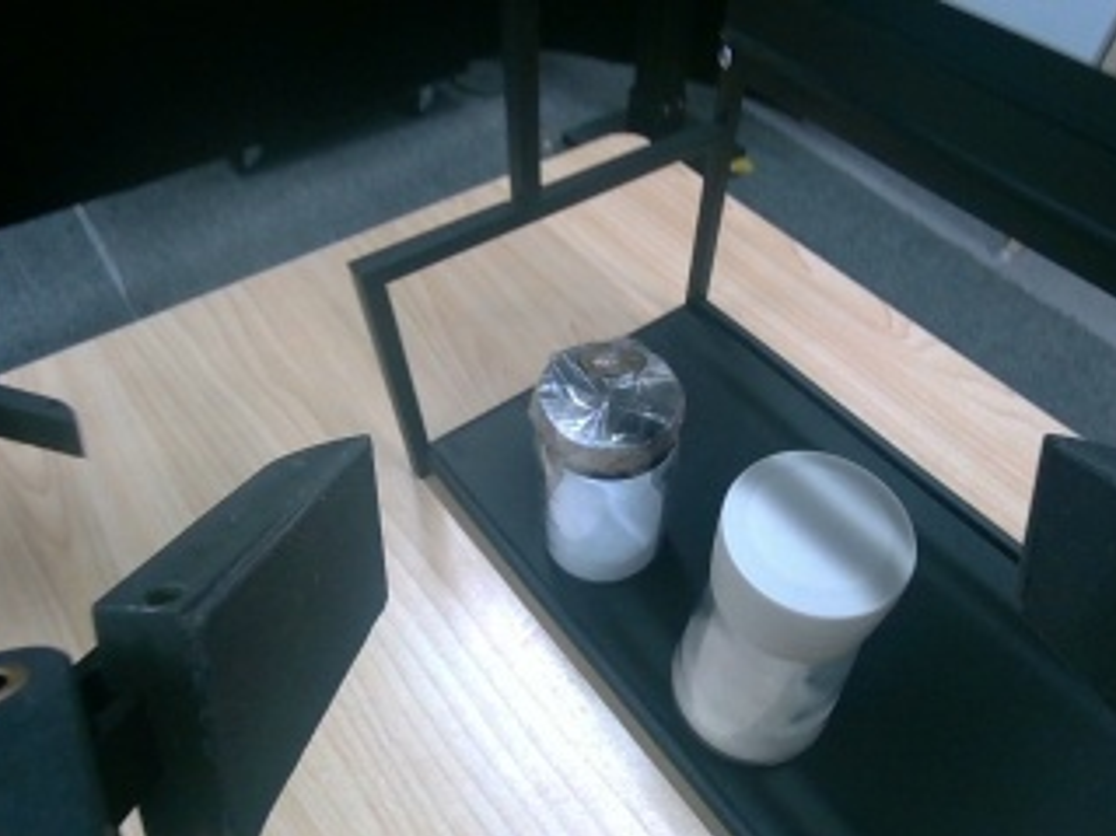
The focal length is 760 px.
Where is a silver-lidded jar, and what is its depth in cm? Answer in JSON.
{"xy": [603, 459], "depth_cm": 34.0}
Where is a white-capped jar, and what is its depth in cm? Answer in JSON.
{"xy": [792, 606], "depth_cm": 24.1}
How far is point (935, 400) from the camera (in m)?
0.54
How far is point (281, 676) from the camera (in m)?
0.07
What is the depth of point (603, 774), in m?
0.37
